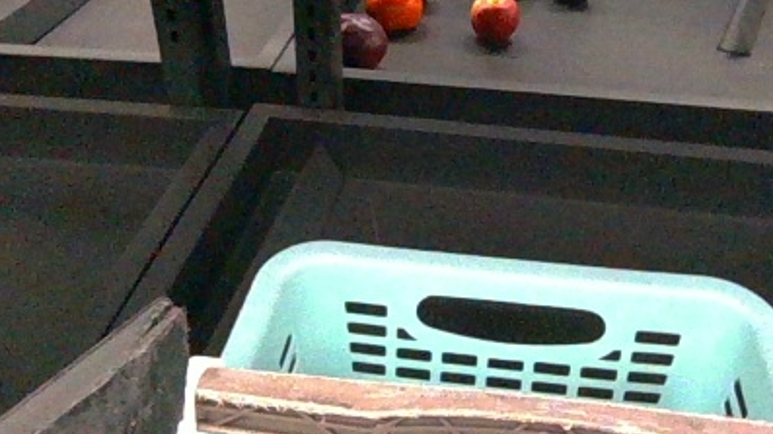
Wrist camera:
how far is the basket @ (491,267) in front of gripper along the direction its pointing
Reply in plain English.
About 27.9 centimetres.

